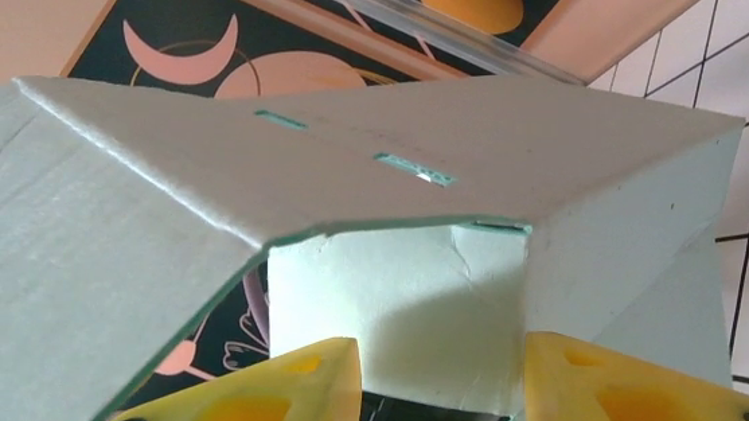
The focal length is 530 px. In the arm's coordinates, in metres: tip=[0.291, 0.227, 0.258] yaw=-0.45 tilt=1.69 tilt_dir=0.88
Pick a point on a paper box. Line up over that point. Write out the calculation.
Paper box: at (424, 303)
Going straight down, the gripper lands at: (478, 379)
Error right in the image ≈ 0.006 m, after correcting for the viewing angle (in raw pixels, the point is left of the landing spot)
Error up in the image ≈ 0.008 m
Image right, in the arm's axes = (cos(yaw), sin(yaw)) = (cos(-0.45), sin(-0.45)) = (0.900, -0.435)
Image up, in the arm's axes = (-sin(yaw), cos(yaw)) = (0.435, 0.900)
Move = error right · image right + error up · image up = 0.006 · (0.900, -0.435) + 0.008 · (0.435, 0.900) = (0.009, 0.005) m
Goal = tip + move = (0.291, 0.227) + (0.009, 0.005) = (0.300, 0.232) m
Distance to move = √(0.009² + 0.005²) = 0.010 m
Lined up before moving (within 0.02 m)? 0.010 < 0.02, so yes
